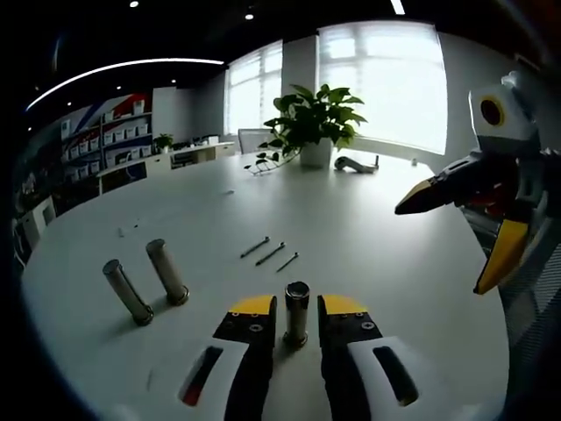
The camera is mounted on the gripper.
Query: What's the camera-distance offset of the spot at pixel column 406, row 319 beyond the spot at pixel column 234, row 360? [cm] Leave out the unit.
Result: 8
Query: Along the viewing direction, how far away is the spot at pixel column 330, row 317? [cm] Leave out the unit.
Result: 8
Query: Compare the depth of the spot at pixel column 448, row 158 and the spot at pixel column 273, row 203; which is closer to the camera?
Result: spot at pixel column 273, row 203
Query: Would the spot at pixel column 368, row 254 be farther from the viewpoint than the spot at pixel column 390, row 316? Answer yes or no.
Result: Yes.
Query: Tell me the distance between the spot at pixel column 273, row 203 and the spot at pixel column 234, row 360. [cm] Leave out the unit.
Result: 34
